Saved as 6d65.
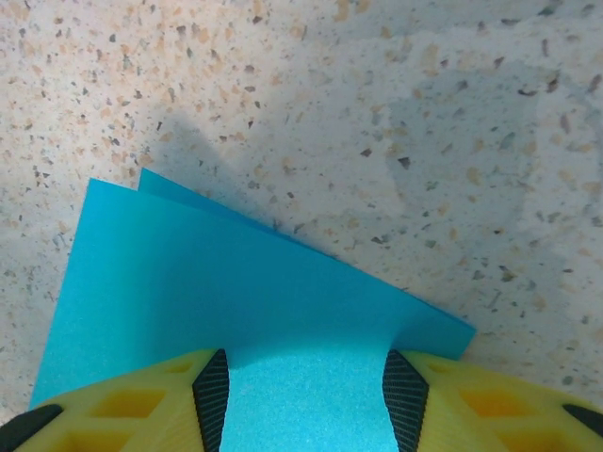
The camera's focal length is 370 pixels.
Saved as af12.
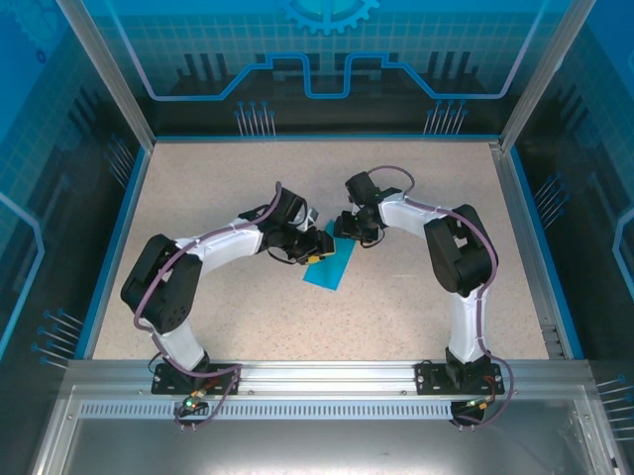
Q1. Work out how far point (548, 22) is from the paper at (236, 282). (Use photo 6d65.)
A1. approximately 8.5cm

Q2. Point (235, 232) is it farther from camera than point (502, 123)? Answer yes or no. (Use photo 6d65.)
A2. yes

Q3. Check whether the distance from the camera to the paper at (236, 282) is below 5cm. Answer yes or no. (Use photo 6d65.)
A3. no

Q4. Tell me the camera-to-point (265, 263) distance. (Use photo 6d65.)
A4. approximately 9.3cm

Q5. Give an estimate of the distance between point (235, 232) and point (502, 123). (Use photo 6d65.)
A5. approximately 6.4cm

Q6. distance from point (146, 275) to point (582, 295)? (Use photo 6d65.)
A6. approximately 10.5cm

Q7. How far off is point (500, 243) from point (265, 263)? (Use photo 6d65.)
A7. approximately 5.3cm

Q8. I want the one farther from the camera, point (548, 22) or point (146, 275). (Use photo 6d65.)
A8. point (146, 275)

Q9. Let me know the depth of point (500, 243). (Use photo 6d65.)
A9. approximately 7.7cm

